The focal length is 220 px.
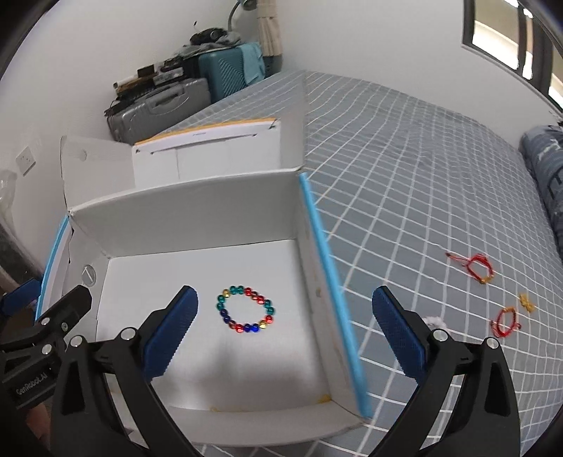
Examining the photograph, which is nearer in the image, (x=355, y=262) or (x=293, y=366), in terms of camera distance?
(x=293, y=366)

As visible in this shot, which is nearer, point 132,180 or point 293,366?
point 293,366

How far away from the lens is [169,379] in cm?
18.4

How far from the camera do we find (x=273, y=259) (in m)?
0.291

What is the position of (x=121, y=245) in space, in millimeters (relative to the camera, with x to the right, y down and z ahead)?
(-258, 25, 263)

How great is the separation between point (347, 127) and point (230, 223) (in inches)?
21.16

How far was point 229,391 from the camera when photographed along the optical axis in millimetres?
184

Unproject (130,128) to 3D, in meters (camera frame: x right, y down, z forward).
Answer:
(-0.573, -0.365, 0.571)

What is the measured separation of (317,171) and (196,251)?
0.949 ft

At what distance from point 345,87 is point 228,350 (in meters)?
1.061

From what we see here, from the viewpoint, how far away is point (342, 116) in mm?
676

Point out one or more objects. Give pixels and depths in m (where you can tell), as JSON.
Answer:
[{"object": "bed cover", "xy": [422, 176], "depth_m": 0.456}, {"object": "open white cardboard box", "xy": [183, 207], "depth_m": 0.234}, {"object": "colourful bead bracelet", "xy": [245, 309]}]

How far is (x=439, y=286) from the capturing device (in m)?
0.258

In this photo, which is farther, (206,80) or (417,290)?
(206,80)

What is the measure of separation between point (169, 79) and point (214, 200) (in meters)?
0.869

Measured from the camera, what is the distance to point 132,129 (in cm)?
58.1

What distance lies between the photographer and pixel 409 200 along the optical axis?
390 mm

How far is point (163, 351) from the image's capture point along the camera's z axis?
0.219 feet
